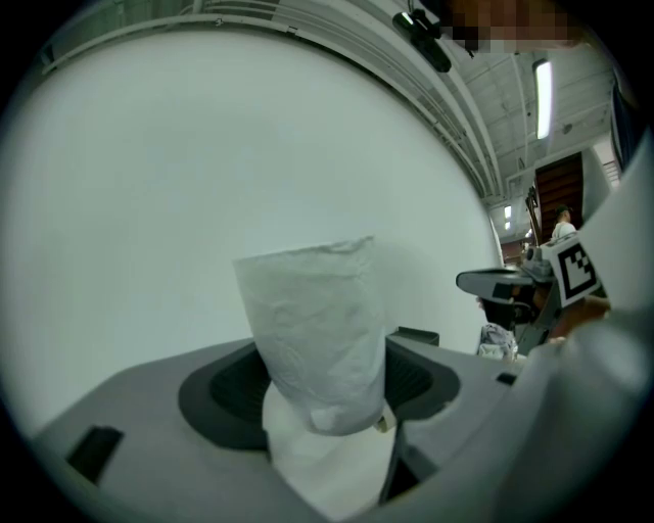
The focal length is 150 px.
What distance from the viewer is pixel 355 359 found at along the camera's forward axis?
76 millimetres

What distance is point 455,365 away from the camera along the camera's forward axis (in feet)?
0.173

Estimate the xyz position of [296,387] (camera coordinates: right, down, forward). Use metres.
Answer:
(-0.019, 0.081, 0.083)

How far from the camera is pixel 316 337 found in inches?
2.90

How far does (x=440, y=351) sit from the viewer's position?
68 millimetres

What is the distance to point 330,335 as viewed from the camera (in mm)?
73

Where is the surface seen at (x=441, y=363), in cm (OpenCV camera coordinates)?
(5.6, 4.9, 5.7)

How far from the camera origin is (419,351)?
75 millimetres

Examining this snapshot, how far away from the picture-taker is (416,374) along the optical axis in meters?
0.062

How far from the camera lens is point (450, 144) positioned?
117.6 cm

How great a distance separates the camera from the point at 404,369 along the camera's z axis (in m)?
0.073
